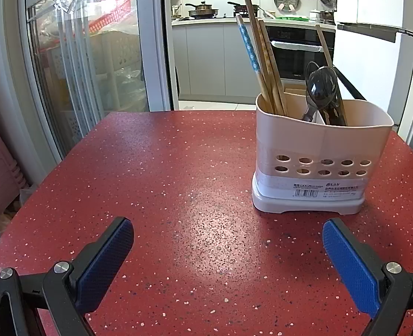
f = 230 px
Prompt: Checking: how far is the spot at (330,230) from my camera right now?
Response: 9.6 cm

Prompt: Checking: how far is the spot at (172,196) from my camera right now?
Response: 31.8 cm

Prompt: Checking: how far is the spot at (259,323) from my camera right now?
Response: 16.9 cm

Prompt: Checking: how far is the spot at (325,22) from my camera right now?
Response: 154.5 cm

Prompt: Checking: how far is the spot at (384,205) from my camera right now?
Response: 25.4 cm

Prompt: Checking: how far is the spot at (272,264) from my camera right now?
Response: 21.9 cm

